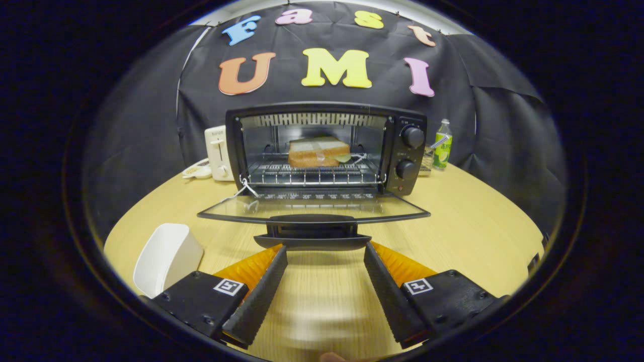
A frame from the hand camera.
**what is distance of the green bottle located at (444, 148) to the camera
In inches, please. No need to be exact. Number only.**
17

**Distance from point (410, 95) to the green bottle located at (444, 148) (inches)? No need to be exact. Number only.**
18

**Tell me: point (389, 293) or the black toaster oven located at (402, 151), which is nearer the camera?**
point (389, 293)

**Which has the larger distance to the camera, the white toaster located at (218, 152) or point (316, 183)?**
white toaster located at (218, 152)

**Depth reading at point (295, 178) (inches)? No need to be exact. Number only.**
11

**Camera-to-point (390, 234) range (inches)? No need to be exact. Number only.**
9

